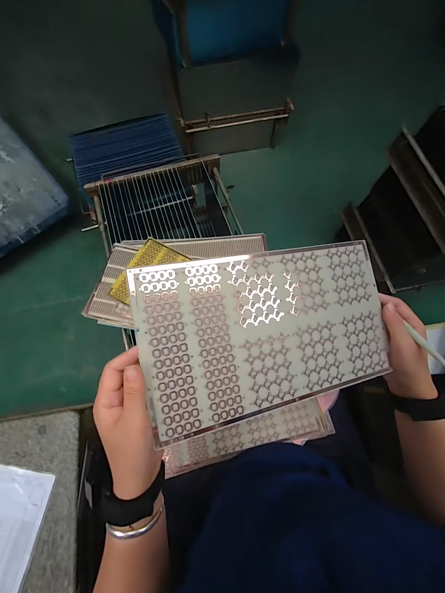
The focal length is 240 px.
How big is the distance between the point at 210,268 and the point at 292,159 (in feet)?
4.382

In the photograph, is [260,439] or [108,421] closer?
[108,421]

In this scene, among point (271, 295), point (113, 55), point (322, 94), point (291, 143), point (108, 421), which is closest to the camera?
point (108, 421)

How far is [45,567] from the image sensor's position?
1.245 ft

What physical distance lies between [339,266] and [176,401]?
0.263 m

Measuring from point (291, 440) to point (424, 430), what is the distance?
213 millimetres

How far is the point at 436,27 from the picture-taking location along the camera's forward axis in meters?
1.236

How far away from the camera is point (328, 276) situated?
30.9cm

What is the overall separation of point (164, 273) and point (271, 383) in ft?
0.574

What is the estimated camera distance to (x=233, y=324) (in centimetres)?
26.8

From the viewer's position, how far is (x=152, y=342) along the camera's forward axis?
243 millimetres

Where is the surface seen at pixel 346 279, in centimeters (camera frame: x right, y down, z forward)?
(16.7, -2.2, 31.6)

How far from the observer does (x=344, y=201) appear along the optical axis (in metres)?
1.267

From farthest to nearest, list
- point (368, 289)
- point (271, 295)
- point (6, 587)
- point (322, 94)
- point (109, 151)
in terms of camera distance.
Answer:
point (322, 94), point (109, 151), point (6, 587), point (368, 289), point (271, 295)

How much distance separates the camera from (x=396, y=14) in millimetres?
1217

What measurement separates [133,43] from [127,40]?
0.048 metres

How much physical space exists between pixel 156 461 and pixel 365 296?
323 mm

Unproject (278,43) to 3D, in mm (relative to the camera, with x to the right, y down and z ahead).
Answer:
(227, -1029, 960)

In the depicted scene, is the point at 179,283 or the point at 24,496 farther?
the point at 24,496

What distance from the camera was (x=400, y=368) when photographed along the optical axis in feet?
1.038

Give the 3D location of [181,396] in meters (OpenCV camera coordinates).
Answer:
(-0.043, 0.104, 0.245)

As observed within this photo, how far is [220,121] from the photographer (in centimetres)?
114.6

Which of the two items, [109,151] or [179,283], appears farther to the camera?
[109,151]
